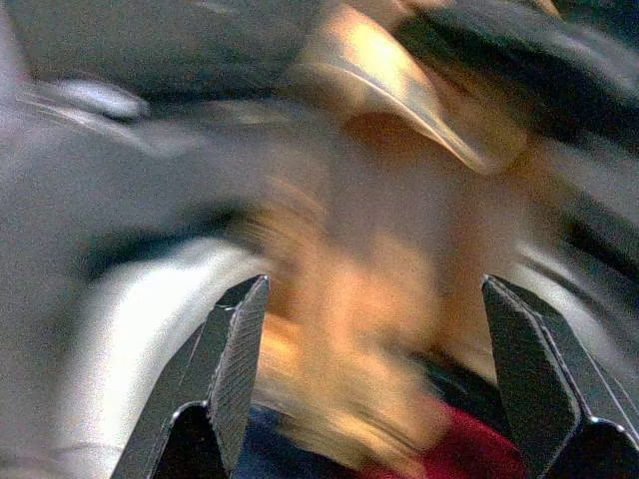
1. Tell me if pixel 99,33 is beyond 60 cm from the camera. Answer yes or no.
no
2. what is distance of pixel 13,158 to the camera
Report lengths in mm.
~226 mm
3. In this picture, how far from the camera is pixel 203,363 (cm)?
~7.6 cm
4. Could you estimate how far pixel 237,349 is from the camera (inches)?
~3.3 in
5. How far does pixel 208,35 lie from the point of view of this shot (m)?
~0.287 m
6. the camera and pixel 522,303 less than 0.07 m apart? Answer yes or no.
no
